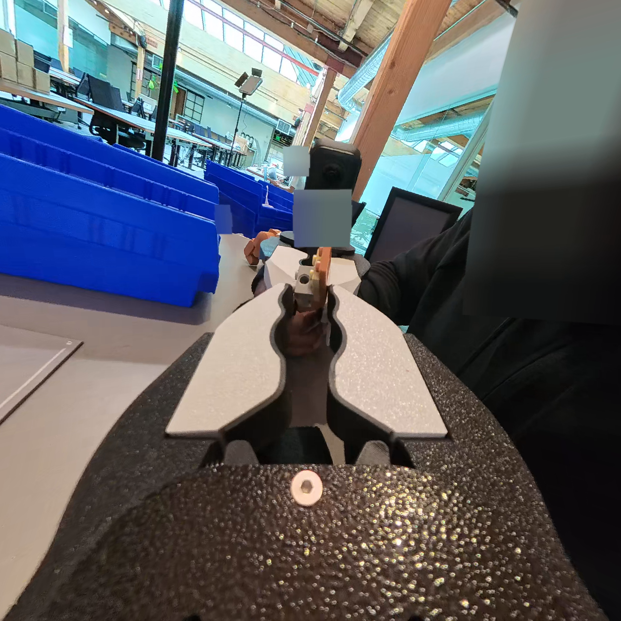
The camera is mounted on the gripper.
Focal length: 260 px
Between the point at (x=92, y=86) and the point at (x=509, y=381), what's the distance in centimetres? Reply in plain English.
The distance from the point at (x=92, y=86) to the point at (x=509, y=381) is 512.6 centimeters.
Tell me how far into the scene the point at (x=173, y=310) sits, measured from the camera. (in centimetres) Reply in plain English.
The range from the camera to the point at (x=173, y=310) is 27.5 centimeters.
Give me the depth of the point at (x=92, y=86). (in centimetres) Reply in plain English.
Looking through the camera, the point at (x=92, y=86) is about 328.8 centimeters away.
The point at (x=165, y=76) — depth in centimetres? Reply in plain English.
The estimated depth of the point at (x=165, y=76) from the camera is 112.2 centimeters.
